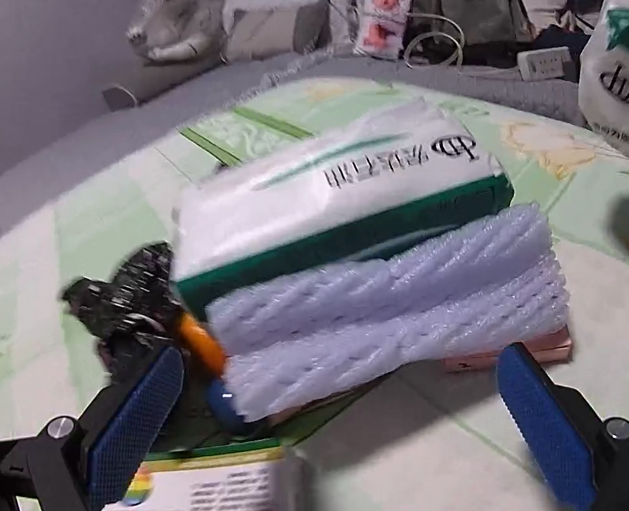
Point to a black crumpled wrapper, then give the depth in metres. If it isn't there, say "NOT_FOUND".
column 125, row 304, 0.221 m
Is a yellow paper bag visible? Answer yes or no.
no
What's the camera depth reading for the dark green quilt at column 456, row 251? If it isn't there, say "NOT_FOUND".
NOT_FOUND
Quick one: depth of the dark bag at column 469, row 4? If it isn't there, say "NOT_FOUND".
1.003 m
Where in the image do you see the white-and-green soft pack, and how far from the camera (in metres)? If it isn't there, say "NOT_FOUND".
column 335, row 195, 0.145 m
